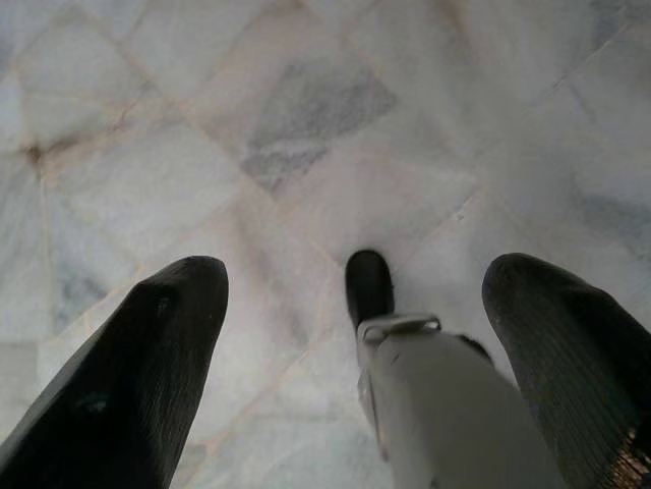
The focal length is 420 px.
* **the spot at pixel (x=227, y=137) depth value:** 25.8 inches
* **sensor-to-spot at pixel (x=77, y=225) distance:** 26.6 inches
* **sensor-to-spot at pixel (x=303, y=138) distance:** 25.5 inches
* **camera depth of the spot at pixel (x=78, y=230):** 26.6 inches
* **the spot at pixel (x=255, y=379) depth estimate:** 26.1 inches
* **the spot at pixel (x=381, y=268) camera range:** 24.8 inches
